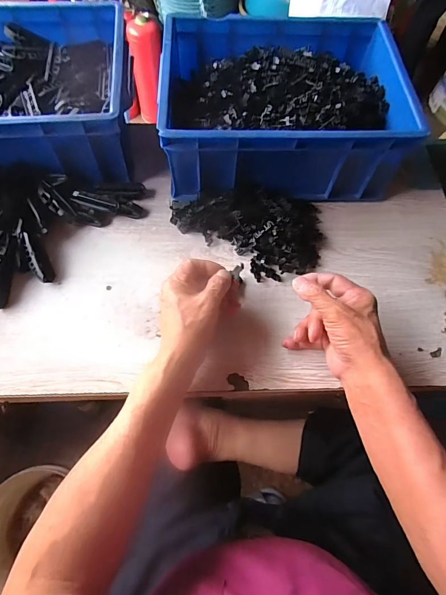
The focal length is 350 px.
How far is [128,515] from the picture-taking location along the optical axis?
33.4 centimetres

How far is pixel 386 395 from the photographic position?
33.2 cm

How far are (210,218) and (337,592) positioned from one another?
43.2cm

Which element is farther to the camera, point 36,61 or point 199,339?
point 36,61

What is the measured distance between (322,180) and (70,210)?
361 mm

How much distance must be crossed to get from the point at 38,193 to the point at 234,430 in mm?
458

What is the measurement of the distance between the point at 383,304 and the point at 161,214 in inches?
13.30

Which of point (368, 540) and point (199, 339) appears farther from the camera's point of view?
point (368, 540)

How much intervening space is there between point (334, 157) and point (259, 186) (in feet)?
0.352

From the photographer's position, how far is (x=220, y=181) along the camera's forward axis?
48.9cm

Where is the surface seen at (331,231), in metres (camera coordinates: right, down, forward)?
(0.161, -0.097, 0.518)

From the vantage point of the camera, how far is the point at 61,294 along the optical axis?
0.460 m

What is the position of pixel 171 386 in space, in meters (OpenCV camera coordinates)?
(-0.053, 0.091, 0.358)

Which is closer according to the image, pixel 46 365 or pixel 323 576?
pixel 323 576

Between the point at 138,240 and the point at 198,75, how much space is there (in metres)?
0.285

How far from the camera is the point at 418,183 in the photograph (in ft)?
1.875

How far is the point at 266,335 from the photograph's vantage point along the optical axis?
43.9 cm

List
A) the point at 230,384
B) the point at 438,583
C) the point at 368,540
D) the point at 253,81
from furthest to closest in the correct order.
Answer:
the point at 253,81 > the point at 368,540 > the point at 230,384 > the point at 438,583

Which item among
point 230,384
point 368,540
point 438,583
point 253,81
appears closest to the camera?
point 438,583

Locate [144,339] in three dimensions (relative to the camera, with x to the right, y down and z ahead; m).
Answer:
(-0.099, 0.052, 0.438)

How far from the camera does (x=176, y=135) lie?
0.418m

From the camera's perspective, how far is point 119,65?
474mm

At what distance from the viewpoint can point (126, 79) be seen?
1.562 ft
